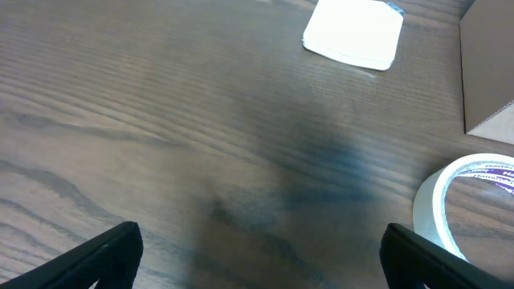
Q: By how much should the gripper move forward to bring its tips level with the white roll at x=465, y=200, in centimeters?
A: 7.3
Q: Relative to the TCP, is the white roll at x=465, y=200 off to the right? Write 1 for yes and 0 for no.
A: 1
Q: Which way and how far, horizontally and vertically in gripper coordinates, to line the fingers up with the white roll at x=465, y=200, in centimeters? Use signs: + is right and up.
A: [14.3, -4.0]
